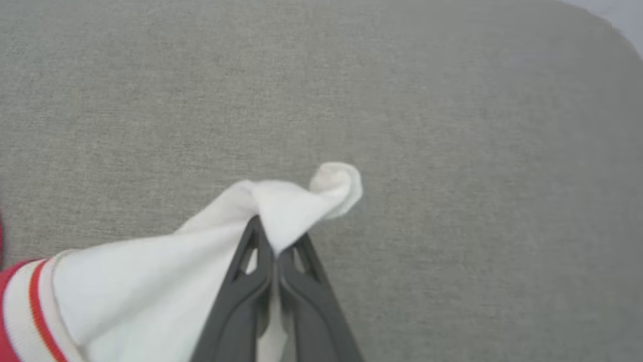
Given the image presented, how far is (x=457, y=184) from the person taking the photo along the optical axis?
0.238 m

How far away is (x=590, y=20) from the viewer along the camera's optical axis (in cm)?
36.3

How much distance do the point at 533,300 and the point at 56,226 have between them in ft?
0.872

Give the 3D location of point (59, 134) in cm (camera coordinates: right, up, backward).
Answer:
(-16.7, 3.0, -21.8)

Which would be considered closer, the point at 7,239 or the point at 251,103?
the point at 7,239

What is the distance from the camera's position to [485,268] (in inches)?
8.44

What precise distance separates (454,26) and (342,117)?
0.140 m

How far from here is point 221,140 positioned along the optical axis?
230 mm

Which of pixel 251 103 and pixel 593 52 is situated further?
pixel 593 52

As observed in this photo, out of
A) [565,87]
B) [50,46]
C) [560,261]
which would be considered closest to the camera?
[560,261]

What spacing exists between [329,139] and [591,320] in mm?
175

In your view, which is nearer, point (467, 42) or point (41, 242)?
point (41, 242)

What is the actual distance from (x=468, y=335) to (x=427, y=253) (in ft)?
0.149

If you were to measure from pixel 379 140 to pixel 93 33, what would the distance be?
0.230 metres

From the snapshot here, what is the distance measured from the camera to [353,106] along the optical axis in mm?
258

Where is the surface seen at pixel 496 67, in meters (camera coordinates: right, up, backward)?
(0.128, 0.084, -0.297)

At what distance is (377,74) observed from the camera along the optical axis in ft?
0.905

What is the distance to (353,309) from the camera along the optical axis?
0.191m

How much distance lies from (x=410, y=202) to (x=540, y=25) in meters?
0.225

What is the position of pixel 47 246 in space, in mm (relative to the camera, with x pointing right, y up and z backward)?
(-150, -35, -183)

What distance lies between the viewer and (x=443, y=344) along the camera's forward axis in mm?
191

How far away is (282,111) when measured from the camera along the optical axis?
0.813 ft

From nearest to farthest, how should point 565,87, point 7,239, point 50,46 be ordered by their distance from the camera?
point 7,239, point 50,46, point 565,87
